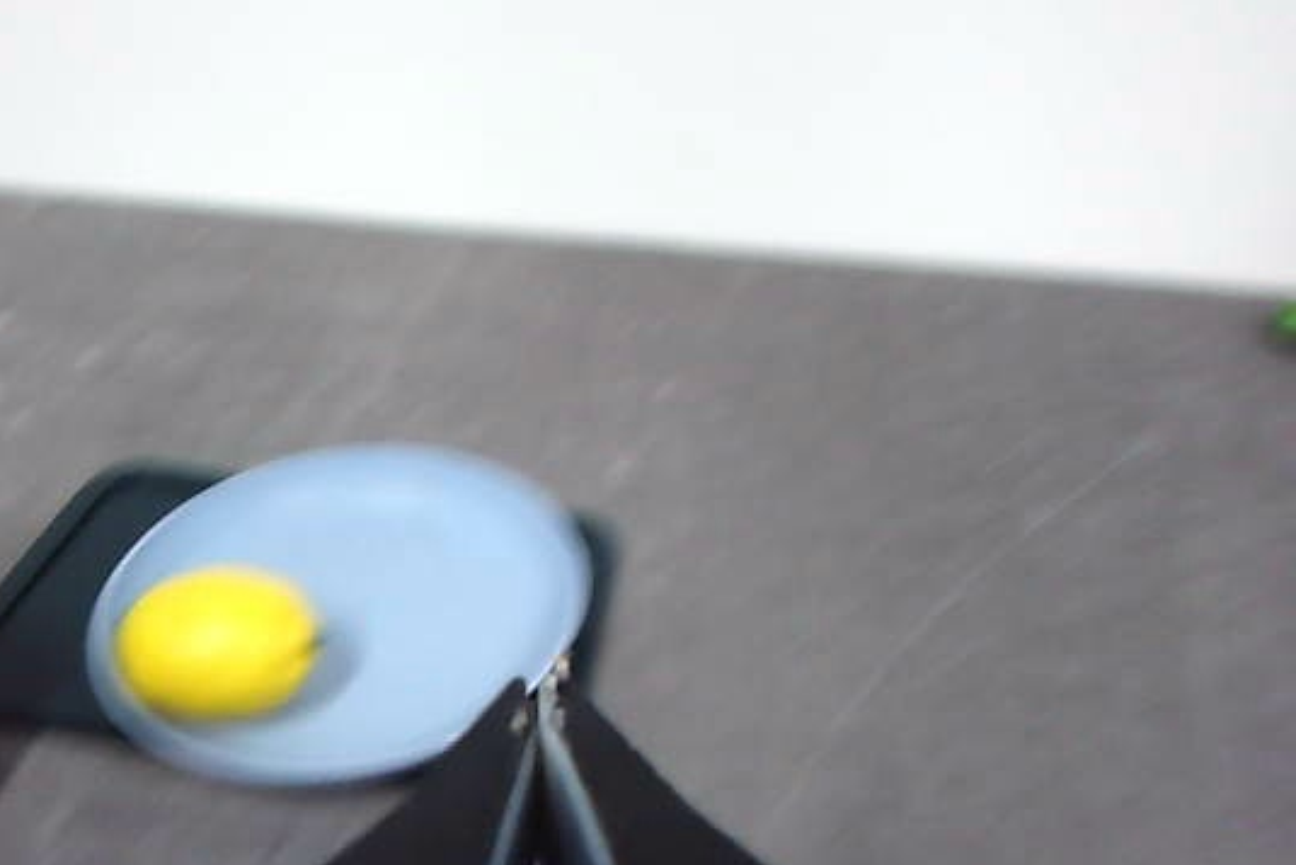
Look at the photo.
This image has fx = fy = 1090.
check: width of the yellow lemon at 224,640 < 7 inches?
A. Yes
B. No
A.
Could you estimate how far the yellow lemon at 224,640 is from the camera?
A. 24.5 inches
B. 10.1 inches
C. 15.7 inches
C.
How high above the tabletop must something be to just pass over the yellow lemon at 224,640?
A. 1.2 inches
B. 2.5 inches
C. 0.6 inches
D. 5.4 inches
B.
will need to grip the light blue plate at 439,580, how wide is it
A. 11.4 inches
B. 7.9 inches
B.
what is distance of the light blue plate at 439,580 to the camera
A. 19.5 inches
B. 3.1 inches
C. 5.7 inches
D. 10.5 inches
A.
